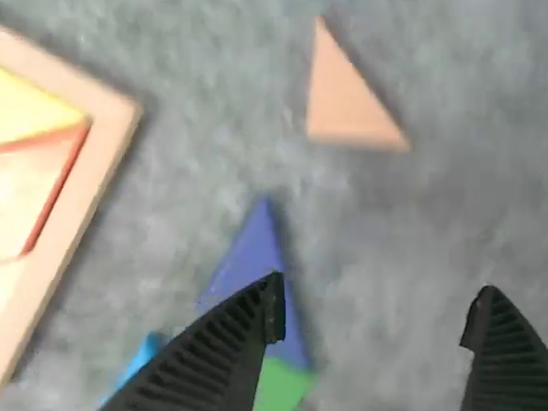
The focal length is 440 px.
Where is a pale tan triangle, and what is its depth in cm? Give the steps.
Pixel: (344, 97)
Edge pixels: (307, 123), (366, 81)
Span in pixels = sqrt((366 - 307)**2 + (123 - 81)**2) = 72 px
Real span ~ 2.4 cm
Distance = focal length * real span / span in pixels = 440 * 2.4 / 72 = 14.7 cm
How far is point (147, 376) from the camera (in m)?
0.086
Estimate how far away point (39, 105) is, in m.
0.135
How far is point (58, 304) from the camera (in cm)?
16.2
